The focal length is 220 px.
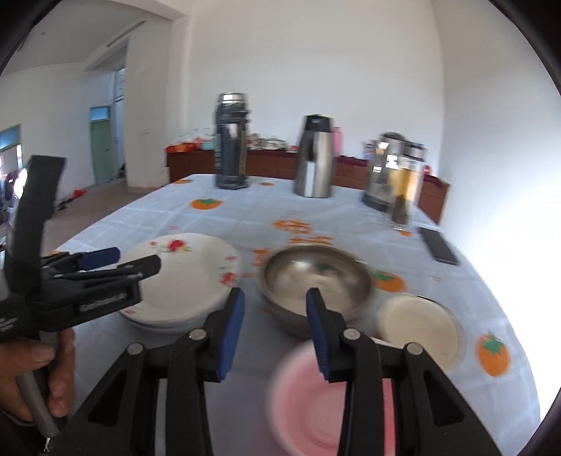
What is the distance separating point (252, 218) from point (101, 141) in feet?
20.51

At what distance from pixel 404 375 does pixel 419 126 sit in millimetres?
2924

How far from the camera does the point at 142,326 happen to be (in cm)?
17.2

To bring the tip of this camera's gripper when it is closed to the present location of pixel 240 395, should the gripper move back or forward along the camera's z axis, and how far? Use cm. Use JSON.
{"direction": "forward", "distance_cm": 2.1}

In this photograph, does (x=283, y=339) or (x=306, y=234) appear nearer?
(x=283, y=339)

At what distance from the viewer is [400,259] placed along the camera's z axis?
0.36m

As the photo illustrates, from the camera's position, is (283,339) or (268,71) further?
(268,71)

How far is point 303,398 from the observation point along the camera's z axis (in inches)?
5.57

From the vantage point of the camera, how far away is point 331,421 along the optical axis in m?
0.12

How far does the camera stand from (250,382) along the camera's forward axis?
0.16m

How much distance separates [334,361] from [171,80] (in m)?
3.73

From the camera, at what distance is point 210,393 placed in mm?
149

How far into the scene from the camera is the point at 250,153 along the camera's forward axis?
7.509 ft

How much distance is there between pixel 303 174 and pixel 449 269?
48.4 centimetres

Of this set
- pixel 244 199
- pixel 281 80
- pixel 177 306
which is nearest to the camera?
pixel 177 306

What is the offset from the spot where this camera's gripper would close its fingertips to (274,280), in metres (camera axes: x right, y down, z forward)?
(-0.001, 0.008, 0.108)

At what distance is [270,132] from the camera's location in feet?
8.15

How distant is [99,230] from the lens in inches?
15.89

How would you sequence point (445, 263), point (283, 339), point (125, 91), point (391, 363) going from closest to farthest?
point (391, 363), point (283, 339), point (445, 263), point (125, 91)

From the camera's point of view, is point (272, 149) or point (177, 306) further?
point (272, 149)

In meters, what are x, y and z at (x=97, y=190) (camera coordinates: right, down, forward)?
(-4.187, -1.175, 3.718)

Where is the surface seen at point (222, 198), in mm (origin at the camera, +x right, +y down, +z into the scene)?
(-152, -122, 608)

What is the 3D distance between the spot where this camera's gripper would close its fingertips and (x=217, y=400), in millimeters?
115

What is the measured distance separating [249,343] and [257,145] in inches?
100.52

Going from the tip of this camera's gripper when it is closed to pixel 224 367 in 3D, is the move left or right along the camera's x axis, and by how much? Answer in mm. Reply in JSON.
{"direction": "left", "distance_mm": 20}

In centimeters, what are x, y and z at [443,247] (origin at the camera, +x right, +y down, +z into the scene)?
(39.6, 1.8, 39.0)

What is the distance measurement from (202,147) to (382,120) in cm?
227.3
